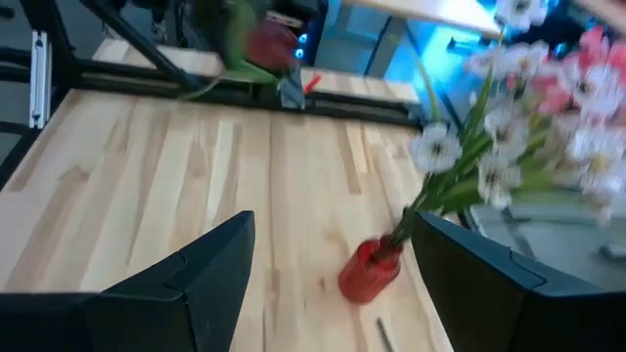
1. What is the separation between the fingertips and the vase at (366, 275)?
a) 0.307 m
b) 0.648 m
a
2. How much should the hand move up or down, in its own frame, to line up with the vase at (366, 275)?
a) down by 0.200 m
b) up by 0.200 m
a
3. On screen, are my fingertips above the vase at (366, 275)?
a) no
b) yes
b
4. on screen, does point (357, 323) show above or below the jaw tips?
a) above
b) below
b
